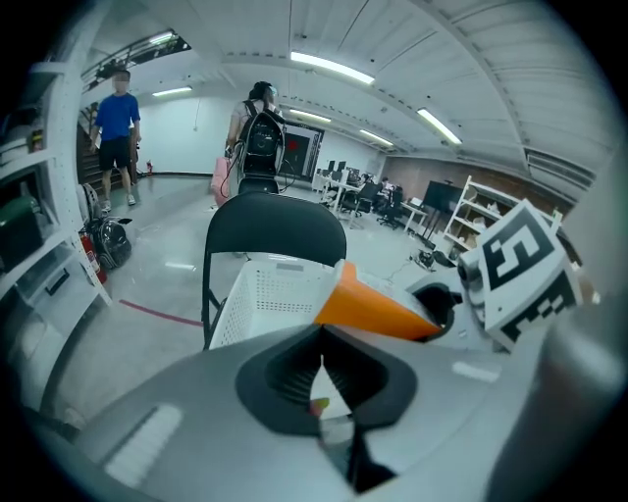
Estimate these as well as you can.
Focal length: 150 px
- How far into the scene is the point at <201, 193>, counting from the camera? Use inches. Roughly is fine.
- 98 in
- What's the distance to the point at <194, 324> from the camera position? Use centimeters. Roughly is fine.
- 69 cm
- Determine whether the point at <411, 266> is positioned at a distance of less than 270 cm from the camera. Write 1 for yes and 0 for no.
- 1
